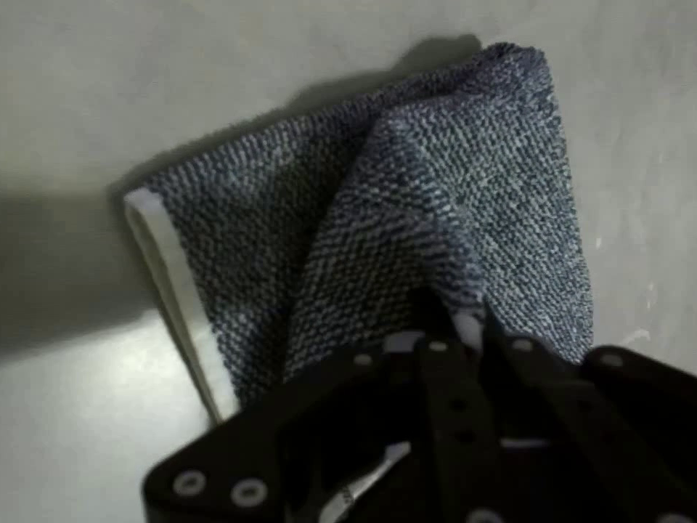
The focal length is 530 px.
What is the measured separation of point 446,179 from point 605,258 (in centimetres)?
25.6

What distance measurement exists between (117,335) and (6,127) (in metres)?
0.07

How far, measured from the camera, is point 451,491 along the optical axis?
0.07 meters

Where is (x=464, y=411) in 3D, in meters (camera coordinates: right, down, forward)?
(0.021, 0.027, 0.095)

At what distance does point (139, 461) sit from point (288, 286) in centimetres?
7.5

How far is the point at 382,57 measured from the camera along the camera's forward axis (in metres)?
0.23

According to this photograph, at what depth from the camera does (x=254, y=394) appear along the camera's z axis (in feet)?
0.60

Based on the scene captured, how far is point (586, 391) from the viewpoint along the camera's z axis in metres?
0.10

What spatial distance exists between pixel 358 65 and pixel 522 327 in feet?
0.42

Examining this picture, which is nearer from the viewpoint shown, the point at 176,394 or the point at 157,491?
the point at 157,491

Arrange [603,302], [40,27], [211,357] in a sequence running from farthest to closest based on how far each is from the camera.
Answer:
1. [603,302]
2. [211,357]
3. [40,27]

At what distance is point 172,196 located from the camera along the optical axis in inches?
6.50

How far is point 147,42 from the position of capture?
166 millimetres

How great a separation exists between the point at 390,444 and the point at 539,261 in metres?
0.13

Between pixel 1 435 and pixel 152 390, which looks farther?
pixel 152 390

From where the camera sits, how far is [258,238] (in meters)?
0.18

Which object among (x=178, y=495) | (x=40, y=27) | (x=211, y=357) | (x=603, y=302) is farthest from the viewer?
(x=603, y=302)

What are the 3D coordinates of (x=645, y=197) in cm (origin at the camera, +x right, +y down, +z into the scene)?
(24.0, -5.2, 42.8)

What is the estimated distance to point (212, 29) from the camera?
17.9cm

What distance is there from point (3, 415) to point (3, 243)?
0.158 ft

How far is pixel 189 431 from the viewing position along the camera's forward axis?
0.19 metres

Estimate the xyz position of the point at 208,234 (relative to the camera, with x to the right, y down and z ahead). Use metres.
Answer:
(-0.044, -0.009, 0.169)

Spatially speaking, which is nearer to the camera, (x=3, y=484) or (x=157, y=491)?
(x=157, y=491)
